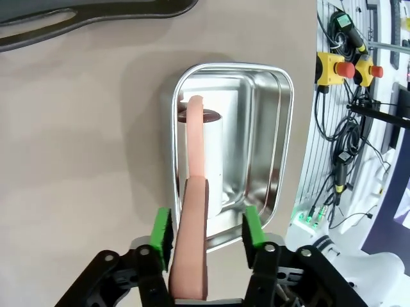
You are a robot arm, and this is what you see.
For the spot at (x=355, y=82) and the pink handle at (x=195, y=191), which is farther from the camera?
The spot at (x=355, y=82) is more distant.

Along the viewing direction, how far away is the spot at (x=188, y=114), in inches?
Maybe 7.0 inches.

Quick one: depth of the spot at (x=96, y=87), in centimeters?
17.9 centimeters or so.

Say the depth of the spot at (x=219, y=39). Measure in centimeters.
Maybe 21.8 centimeters.

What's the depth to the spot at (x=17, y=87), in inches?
Approximately 5.6 inches.

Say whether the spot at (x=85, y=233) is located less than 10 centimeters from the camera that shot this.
no

